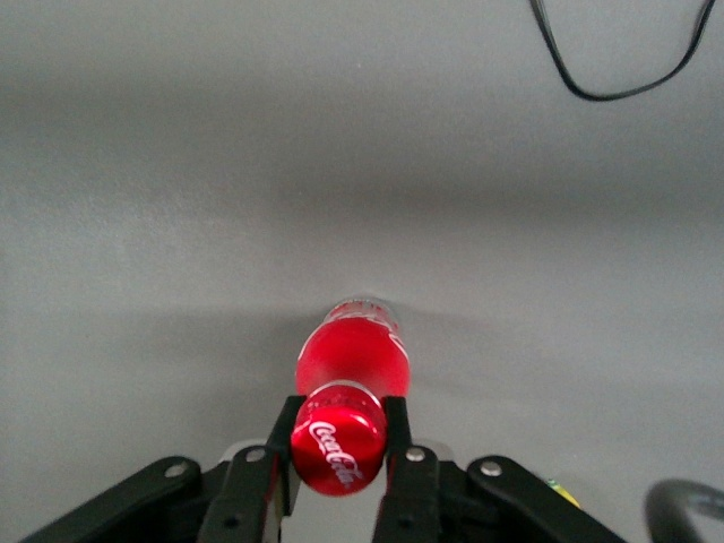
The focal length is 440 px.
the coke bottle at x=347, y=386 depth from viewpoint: 13.1 cm
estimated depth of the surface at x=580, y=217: 29.3 cm
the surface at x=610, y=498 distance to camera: 30.0 cm
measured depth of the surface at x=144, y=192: 29.8 cm
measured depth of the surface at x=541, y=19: 28.5 cm
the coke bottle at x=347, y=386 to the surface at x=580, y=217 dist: 23.3 cm
